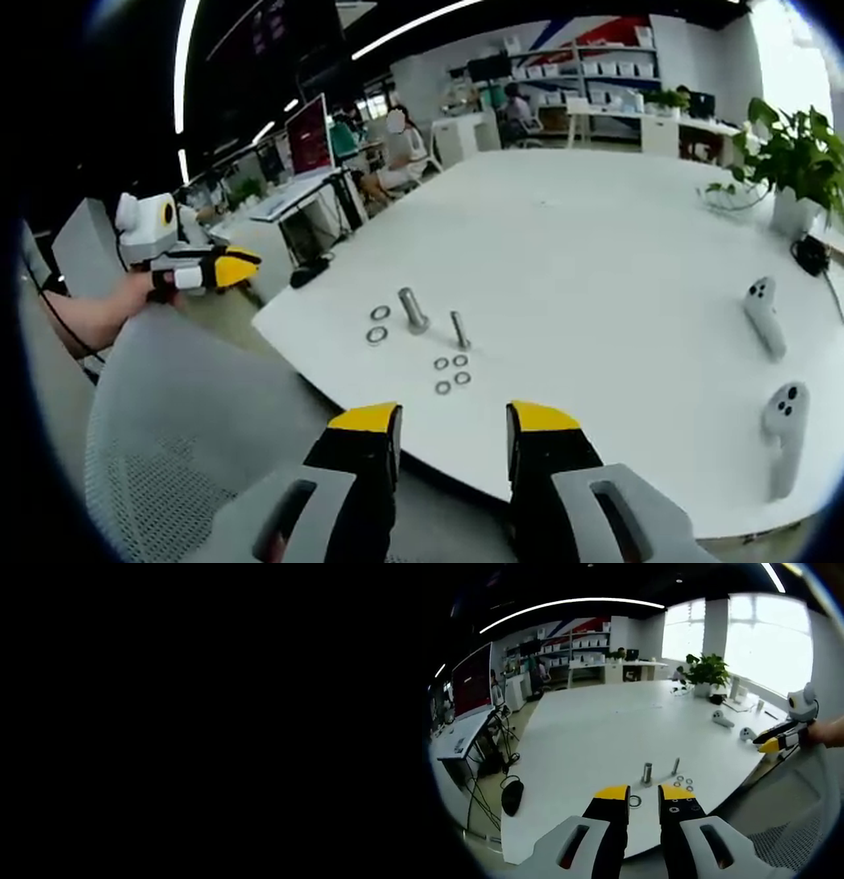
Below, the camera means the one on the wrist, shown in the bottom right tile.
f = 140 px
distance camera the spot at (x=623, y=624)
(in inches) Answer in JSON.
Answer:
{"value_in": 182.6}
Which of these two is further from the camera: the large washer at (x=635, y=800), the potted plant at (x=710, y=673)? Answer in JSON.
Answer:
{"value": "potted plant"}
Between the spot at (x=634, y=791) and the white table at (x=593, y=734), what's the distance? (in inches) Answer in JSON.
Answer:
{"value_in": 11.2}
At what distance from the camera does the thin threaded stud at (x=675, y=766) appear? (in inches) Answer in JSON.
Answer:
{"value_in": 13.7}
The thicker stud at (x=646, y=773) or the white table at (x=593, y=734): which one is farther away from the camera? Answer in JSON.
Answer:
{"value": "white table"}
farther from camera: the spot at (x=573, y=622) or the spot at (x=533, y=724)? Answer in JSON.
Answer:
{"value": "spot at (x=573, y=622)"}
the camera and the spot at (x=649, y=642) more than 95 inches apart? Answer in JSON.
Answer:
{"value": true}
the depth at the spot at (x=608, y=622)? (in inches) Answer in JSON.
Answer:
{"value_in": 169.8}
